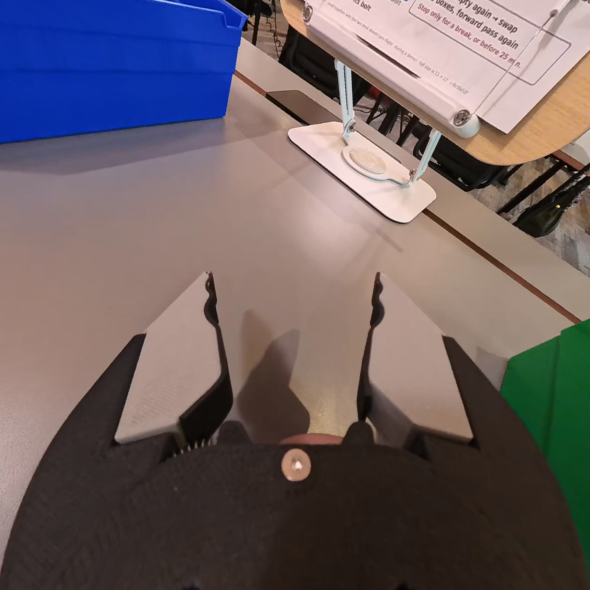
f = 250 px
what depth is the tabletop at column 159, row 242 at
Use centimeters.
I'd say 20.0 centimeters.
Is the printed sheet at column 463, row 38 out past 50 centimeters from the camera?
No.
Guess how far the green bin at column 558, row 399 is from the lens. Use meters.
About 0.163 meters.
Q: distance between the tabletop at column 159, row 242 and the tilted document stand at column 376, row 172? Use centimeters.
roughly 32.2 centimeters
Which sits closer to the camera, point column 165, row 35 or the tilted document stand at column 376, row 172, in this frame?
Closer: point column 165, row 35
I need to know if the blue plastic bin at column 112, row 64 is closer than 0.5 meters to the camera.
Yes.
